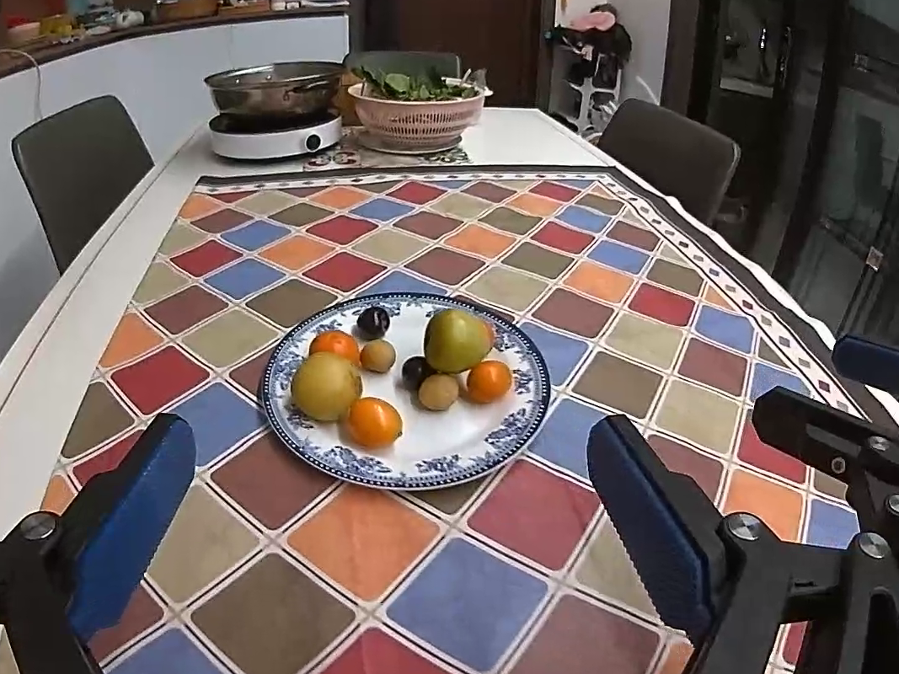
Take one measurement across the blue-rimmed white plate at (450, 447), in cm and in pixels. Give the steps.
Physical size ≈ 21.6 cm
Opposite edges: (263, 377), (547, 405)
Size in the image = sqrt((547 - 263)^2 + (405 - 377)^2) = 285 px
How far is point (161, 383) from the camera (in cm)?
39.7
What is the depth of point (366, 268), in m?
0.563
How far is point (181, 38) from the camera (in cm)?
177.5
